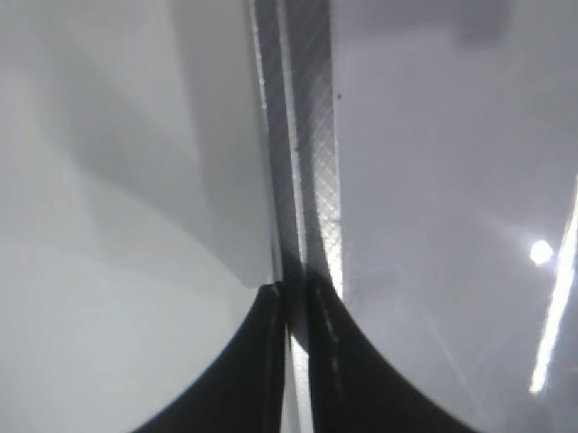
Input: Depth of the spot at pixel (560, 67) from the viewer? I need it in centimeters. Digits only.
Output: 14.2
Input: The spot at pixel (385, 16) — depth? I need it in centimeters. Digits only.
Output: 12.7
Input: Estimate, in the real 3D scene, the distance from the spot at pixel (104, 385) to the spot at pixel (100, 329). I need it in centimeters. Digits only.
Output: 2.7
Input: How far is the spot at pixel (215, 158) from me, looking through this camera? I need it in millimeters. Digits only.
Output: 132
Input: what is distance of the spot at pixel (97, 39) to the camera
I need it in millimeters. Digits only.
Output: 114
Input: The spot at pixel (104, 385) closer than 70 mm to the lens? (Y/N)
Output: N.
